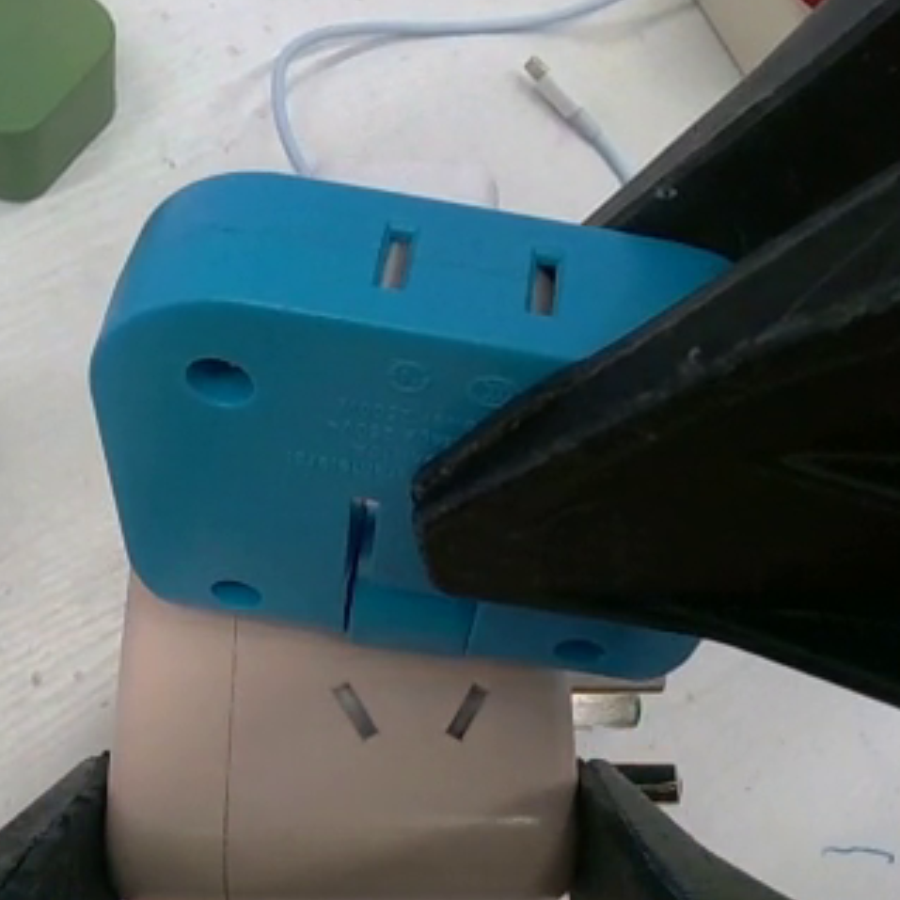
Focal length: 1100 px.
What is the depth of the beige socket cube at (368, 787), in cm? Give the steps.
Real span ≈ 5.5 cm
Edges: (112, 759), (572, 810)
Apparent span = √((572 − 112)² + (810 − 759)²) = 463 px
Distance from the camera = focal length × real span / apparent span = 1100 × 5.5 / 463 = 13.1 cm
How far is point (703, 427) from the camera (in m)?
0.077
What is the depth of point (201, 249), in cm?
9.1
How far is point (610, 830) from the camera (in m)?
0.117
